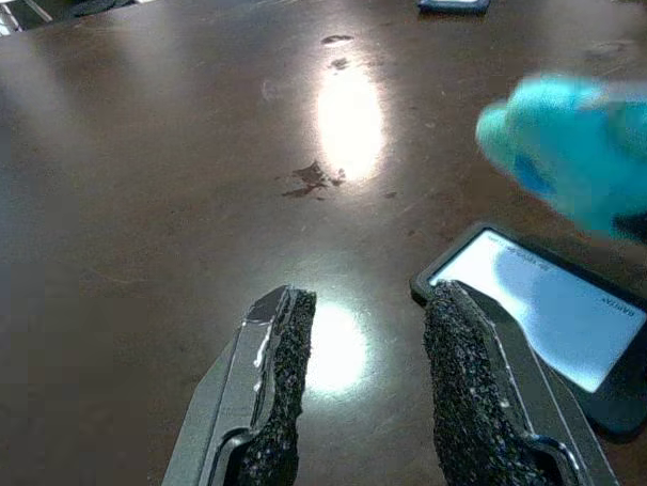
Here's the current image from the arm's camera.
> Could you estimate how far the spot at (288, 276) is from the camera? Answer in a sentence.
From the viewpoint of this photo, the spot at (288, 276) is 227 millimetres away.
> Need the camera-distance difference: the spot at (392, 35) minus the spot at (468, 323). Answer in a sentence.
Along the optical axis, the spot at (392, 35) is offset behind the spot at (468, 323) by 363 millimetres.
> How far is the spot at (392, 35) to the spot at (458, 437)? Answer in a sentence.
distance from the spot at (392, 35) to the spot at (458, 437) is roughly 449 millimetres
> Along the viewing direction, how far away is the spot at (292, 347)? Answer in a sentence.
The spot at (292, 347) appears at a camera distance of 90 millimetres.
